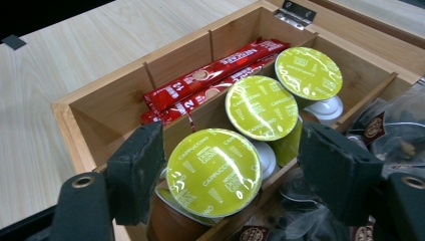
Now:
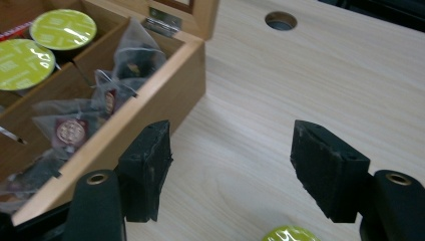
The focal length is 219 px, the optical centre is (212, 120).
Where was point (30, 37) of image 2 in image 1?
[268, 74]
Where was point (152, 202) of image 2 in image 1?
on the gripper
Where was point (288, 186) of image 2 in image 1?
out of view
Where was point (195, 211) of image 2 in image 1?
out of view
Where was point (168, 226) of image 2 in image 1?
out of view
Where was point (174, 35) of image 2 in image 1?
out of view
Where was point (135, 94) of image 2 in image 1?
out of view
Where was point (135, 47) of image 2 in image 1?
out of view
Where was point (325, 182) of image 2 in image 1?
on the gripper
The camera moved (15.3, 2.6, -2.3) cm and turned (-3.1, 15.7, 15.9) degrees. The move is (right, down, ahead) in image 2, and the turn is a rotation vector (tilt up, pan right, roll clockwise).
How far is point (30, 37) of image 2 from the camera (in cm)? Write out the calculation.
In image 1: (268, 74)
Lens distortion: small
Corrected for the turn = (268, 74) rotated by (3.1, -15.7, -15.9) degrees = (192, 57)
Parallax in x = 192 − 30 = 162 px
Pixels from centre = 192 − 212 = -20 px
Depth = (focal length × move right − pixels from centre × move ahead) / parallax = (219 × 15.3 − (-20) × (-2.3)) / 162 = (3350.7 − 46) / 162 = 3304.7 / 162 = 20.4 cm
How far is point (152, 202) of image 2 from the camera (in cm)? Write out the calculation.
In image 1: it moves with the camera, so can't triangulate
Depth ≈ 7.4 cm
